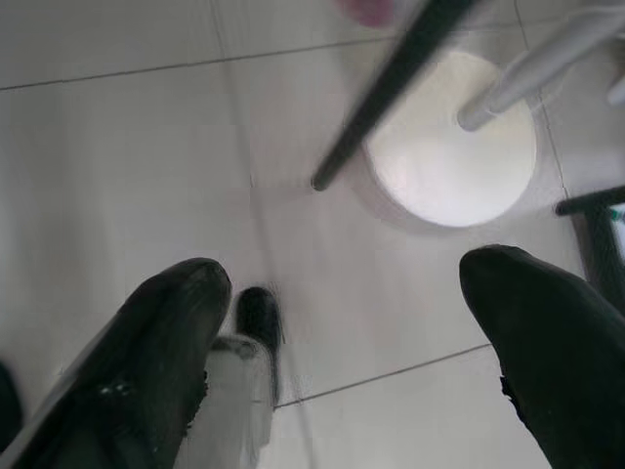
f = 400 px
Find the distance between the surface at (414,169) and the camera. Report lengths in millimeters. 674 mm
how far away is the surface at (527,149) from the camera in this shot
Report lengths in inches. 28.1 in
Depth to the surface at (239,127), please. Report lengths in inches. 26.9 in
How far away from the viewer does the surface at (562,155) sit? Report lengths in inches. 31.0 in
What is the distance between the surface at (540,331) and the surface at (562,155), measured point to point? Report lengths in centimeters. 86.5 cm
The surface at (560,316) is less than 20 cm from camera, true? Yes
